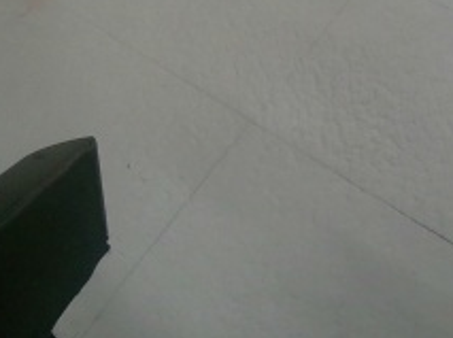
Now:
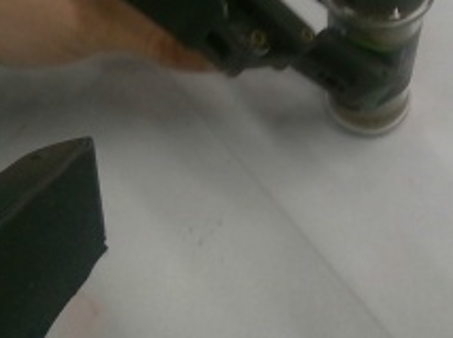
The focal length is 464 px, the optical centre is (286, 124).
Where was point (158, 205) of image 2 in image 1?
out of view
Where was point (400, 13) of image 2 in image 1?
out of view
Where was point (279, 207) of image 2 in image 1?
out of view
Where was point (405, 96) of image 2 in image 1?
out of view
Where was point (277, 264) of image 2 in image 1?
out of view
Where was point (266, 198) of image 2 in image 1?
out of view
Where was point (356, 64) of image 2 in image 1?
out of view
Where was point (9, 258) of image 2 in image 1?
on the gripper
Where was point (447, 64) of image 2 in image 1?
out of view
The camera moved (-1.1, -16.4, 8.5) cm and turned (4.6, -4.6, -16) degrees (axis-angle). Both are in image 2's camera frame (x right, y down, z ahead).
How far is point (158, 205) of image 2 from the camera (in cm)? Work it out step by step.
Match in image 1: out of view, so can't triangulate
Depth ~ 21.2 cm
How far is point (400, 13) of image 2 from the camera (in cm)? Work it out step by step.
Match in image 1: out of view, so can't triangulate
Depth ~ 15.9 cm
